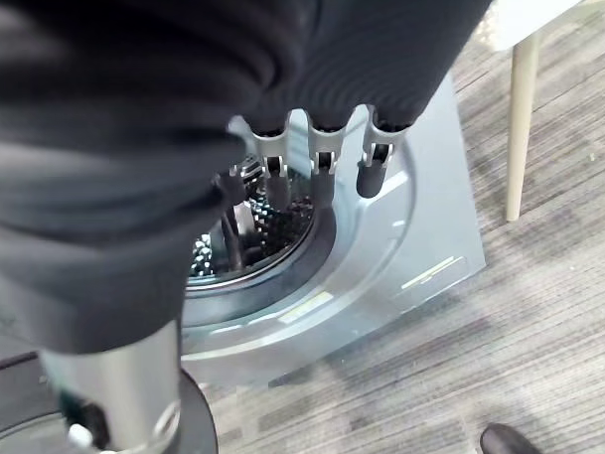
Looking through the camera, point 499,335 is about 49.5cm away.
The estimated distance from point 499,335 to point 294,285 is 34.0cm.
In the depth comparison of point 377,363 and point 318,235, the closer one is point 318,235.
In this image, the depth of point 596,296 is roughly 46.2cm.
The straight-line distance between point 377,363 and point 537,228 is 34.5cm.
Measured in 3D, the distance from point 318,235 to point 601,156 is 50.3cm.
